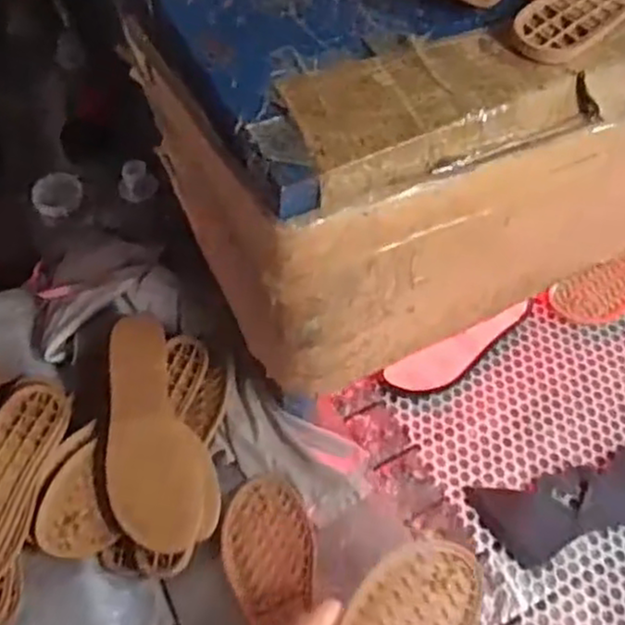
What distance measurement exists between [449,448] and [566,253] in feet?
0.87

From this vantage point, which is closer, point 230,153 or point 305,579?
point 230,153

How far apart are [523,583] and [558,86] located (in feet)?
1.65

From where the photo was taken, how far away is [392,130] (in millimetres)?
502

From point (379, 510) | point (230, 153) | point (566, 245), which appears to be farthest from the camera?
point (379, 510)

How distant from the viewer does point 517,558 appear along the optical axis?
77.1cm

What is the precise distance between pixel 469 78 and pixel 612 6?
15.8 cm

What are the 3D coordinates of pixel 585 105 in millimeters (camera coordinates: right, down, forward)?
(218, -165, 545)

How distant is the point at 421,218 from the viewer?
567mm

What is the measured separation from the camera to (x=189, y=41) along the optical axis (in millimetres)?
561

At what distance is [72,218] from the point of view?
0.95m

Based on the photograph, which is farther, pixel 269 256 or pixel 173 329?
pixel 173 329

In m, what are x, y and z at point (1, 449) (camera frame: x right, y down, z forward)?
(-0.294, 0.127, 0.691)

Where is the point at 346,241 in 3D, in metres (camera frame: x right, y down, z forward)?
(0.027, -0.056, 0.544)

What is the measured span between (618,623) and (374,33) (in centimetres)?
62.0

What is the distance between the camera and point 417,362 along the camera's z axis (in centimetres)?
87.3

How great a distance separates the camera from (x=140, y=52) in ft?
2.09

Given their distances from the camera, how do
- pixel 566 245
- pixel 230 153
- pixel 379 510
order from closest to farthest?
pixel 230 153, pixel 566 245, pixel 379 510

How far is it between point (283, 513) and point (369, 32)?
478 millimetres

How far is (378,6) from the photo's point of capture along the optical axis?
0.59m

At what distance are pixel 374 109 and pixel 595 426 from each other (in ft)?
1.72

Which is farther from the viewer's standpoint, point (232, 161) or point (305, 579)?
point (305, 579)

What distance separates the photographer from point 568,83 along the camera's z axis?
540mm
